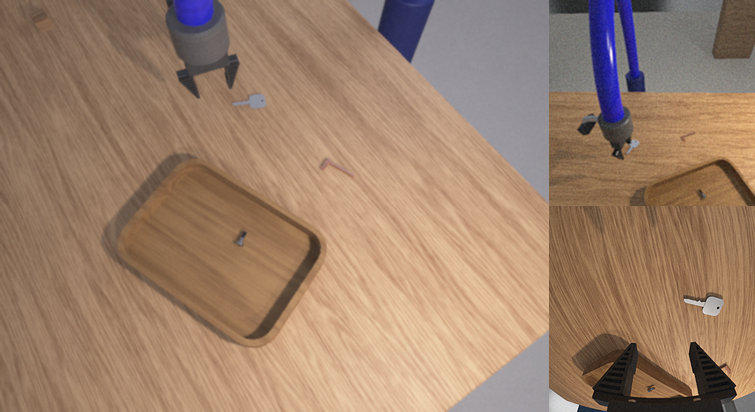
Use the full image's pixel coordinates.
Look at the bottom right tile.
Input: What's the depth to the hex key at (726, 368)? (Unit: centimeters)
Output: 21.7 cm
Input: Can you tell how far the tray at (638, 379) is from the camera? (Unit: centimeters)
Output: 25.0 cm
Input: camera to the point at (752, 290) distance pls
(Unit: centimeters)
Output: 13.7 cm
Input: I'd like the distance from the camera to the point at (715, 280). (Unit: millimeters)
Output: 138 mm
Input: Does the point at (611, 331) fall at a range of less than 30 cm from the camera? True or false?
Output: True
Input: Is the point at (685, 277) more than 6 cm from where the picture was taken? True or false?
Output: True
